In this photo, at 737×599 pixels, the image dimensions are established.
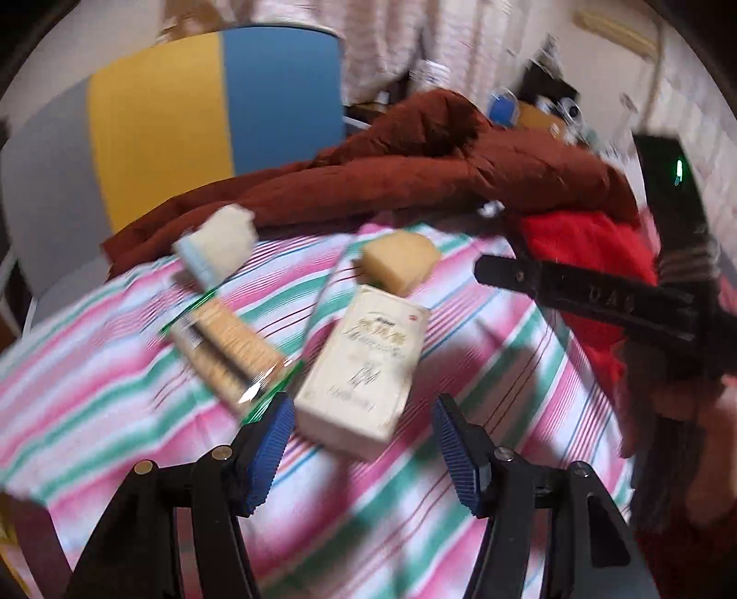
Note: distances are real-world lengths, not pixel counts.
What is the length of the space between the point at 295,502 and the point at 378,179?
0.945 feet

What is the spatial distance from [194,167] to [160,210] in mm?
380

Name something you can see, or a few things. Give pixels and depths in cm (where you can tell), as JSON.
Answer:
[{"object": "cracker packet", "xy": [226, 346], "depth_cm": 17.7}, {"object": "white rolled sock", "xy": [217, 247], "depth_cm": 21.4}, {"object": "cream box", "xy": [364, 369], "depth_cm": 14.7}, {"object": "yellow sponge", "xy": [399, 261], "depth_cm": 23.9}, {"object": "striped cloth", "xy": [115, 378]}]

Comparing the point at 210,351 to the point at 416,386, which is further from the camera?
the point at 416,386

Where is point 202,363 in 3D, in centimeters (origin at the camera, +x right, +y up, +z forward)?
(-10.9, -2.9, 17.0)

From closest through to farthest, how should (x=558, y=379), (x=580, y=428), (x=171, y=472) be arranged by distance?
(x=171, y=472)
(x=580, y=428)
(x=558, y=379)

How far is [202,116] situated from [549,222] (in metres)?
0.79

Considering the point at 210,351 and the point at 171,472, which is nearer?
the point at 171,472

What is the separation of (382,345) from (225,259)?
16.0 centimetres

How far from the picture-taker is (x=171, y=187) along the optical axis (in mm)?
562

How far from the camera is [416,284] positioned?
10.09 inches

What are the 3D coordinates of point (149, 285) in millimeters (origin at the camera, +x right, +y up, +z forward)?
(-217, 36, 227)

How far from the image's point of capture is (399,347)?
16.1 centimetres

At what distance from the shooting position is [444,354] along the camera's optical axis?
22.3 cm

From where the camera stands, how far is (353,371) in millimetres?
145

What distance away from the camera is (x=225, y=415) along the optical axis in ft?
0.54

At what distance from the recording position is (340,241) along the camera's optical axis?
29.7 cm

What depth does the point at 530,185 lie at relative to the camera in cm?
26.8
